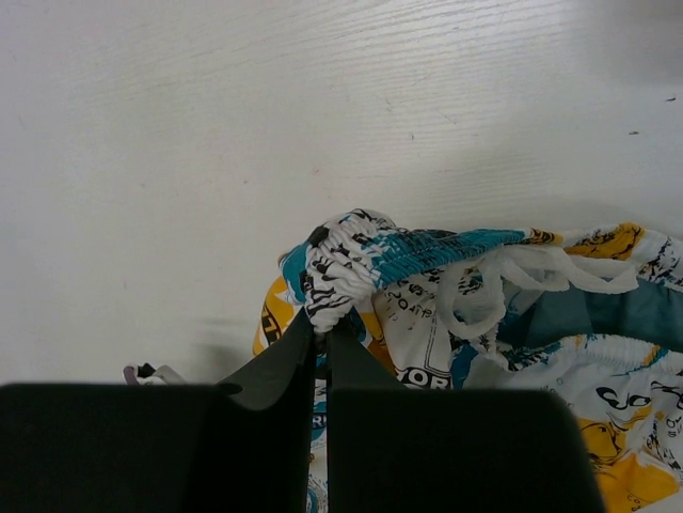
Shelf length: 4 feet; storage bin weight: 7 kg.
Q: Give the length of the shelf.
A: The shelf is 4 feet long.
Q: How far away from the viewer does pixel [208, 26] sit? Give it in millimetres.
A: 304mm.
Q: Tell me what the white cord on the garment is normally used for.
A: It is used to tighten the waist of the garment.
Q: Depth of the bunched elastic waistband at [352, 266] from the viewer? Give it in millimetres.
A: I'd estimate 125mm.
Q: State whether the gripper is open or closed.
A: Closed on the fabric
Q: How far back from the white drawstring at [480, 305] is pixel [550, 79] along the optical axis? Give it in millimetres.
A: Approximately 52mm.
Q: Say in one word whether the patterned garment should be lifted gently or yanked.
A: Gently
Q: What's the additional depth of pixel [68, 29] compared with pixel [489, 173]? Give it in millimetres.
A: It's 88mm deeper.
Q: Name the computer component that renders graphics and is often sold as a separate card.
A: The GPU
